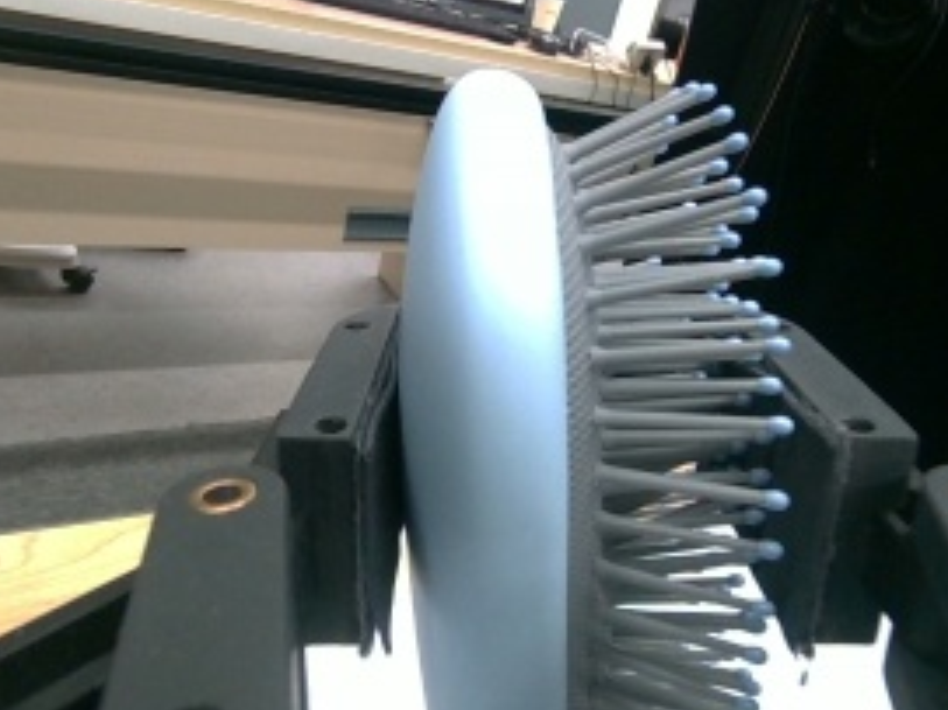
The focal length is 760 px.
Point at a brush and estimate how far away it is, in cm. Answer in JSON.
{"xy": [589, 344], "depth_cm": 8.5}
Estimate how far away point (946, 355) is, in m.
1.189
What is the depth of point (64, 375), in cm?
143.2
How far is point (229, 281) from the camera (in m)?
1.918
